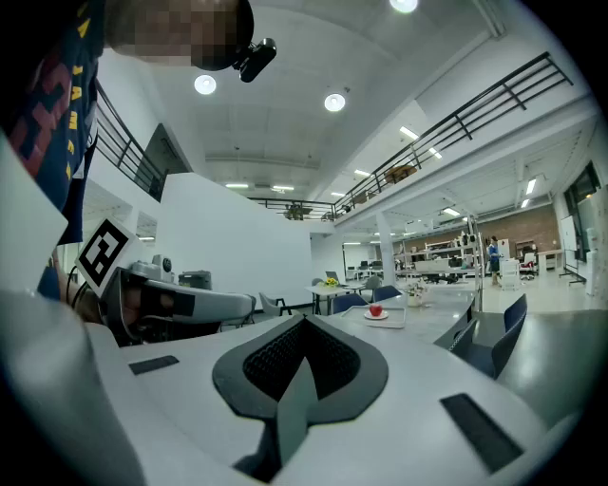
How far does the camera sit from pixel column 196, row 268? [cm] 241.7 cm
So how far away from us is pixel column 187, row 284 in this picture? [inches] 83.6 in
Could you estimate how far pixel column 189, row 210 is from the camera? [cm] 245.1 cm
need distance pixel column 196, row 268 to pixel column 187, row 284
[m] 0.390 m
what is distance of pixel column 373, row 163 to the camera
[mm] 5184 mm
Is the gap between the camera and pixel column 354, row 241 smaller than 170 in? No
